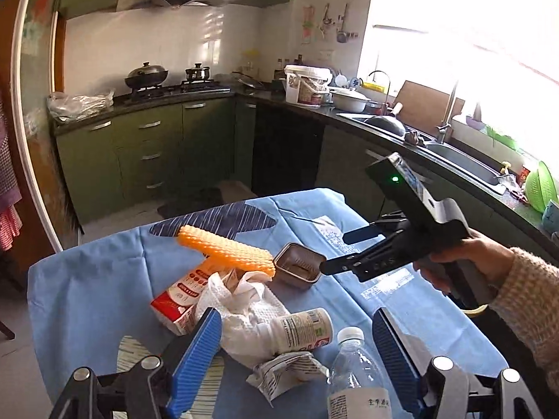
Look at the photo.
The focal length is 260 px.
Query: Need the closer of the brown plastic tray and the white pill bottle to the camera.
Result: white pill bottle
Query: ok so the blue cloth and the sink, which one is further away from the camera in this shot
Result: sink
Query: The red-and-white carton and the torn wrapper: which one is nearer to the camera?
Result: torn wrapper
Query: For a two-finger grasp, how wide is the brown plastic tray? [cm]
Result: 7.8
